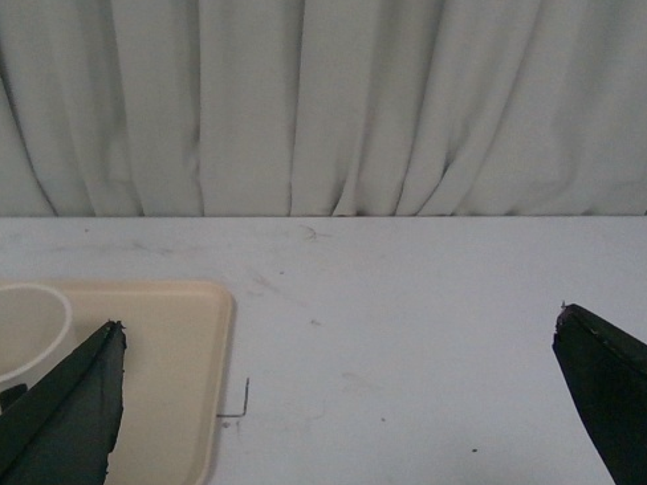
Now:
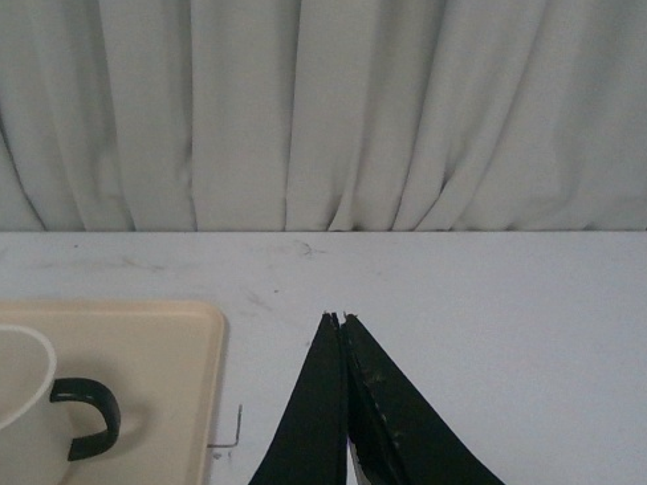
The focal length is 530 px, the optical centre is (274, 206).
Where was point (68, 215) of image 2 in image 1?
[78, 200]
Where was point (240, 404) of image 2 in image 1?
[248, 378]
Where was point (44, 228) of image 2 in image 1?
[55, 213]
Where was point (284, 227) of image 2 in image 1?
[289, 212]
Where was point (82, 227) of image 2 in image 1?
[92, 212]
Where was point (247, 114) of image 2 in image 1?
[253, 101]
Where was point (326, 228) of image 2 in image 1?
[330, 213]
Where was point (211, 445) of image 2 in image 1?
[220, 415]
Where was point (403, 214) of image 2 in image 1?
[406, 199]
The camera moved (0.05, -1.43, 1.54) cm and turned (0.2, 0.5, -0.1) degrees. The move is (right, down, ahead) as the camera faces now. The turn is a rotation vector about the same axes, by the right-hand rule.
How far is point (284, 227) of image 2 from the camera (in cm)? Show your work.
In image 1: (289, 212)
Lens distortion: small
With the camera's turn undone = (289, 212) rotated by (-0.2, -0.5, 0.1) degrees = (284, 214)
Disparity in y = 214 - 227 = -13 px
Pixels from centre = 214 - 206 = 8 px
Depth = (focal length × move down - pixels from centre × move ahead) / disparity = (530 × (-1.43) - 8 × 1.54) / (-13) = (-757.9 - 12.32) / (-13) = -770.22 / (-13) = 59.2 cm
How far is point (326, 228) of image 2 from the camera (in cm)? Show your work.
In image 1: (330, 213)
Lens distortion: small
With the camera's turn undone = (330, 213) rotated by (-0.2, -0.5, 0.1) degrees = (325, 215)
Disparity in y = 215 - 228 = -13 px
Pixels from centre = 215 - 206 = 9 px
Depth = (focal length × move down - pixels from centre × move ahead) / disparity = (530 × (-1.43) - 9 × 1.54) / (-13) = (-757.9 - 13.86) / (-13) = -771.76 / (-13) = 59.4 cm
